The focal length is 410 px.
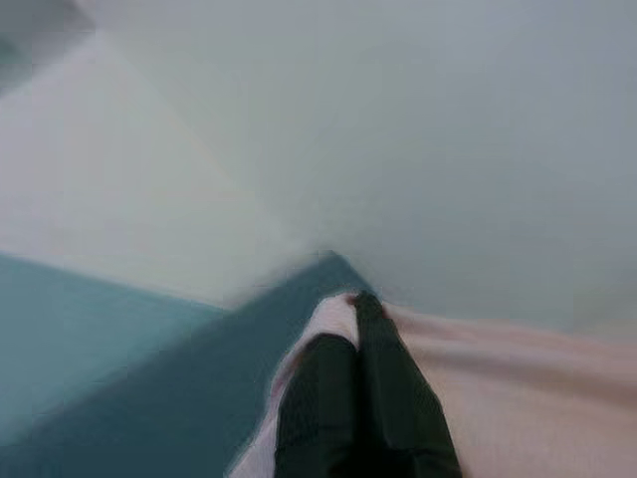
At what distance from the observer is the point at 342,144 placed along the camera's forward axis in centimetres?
79.2

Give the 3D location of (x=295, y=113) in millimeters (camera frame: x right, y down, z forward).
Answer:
(-51, -246, 787)

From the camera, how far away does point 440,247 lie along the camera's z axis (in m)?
0.813

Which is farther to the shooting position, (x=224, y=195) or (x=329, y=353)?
(x=224, y=195)

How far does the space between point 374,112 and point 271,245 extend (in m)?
0.337

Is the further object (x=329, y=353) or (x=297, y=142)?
(x=297, y=142)

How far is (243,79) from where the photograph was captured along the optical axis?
0.786 metres

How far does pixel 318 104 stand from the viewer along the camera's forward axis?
771 mm

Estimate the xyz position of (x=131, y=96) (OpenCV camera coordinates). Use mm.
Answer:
(-381, -289, 809)

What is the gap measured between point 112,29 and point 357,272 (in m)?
0.712

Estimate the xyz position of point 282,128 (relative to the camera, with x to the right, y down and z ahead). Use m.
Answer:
(-0.078, -0.221, 0.807)

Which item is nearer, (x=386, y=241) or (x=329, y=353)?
(x=329, y=353)

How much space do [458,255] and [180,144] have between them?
59.9 centimetres

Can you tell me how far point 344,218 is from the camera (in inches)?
34.82

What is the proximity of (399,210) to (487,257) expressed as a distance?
0.192 meters

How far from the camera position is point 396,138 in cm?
76.7

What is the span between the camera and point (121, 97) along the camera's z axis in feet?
2.613

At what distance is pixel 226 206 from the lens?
832mm

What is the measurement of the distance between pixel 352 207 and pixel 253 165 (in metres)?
0.230

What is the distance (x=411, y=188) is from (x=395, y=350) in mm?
754

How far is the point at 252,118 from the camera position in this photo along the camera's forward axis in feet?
2.669
